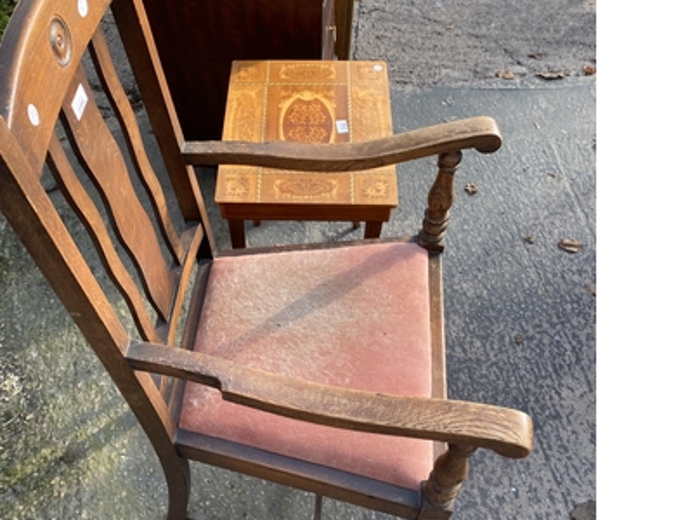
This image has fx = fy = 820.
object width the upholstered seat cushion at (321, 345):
37.3 cm
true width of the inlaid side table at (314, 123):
38.5 cm
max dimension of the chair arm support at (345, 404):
51.9 cm
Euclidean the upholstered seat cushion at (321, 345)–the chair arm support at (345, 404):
24.5 cm
